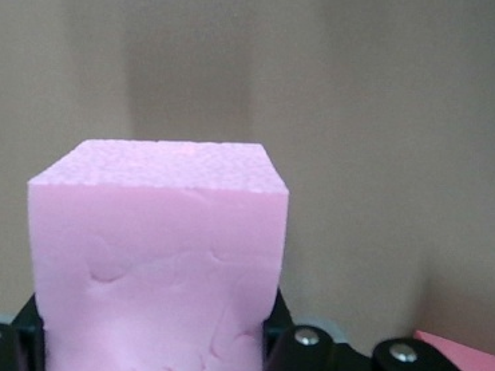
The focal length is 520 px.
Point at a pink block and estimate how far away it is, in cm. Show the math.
Position in the image: (158, 237)
Edges: (35, 284), (277, 284)
Span in the image = 277 - 35 = 242 px
Actual span ≈ 5.7 cm
Distance from the camera = focal length × actual span / span in the image = 520 × 5.7 / 242 = 12.2 cm
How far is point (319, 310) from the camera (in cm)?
26.6
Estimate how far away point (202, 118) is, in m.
0.26
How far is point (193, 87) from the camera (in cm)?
25.7
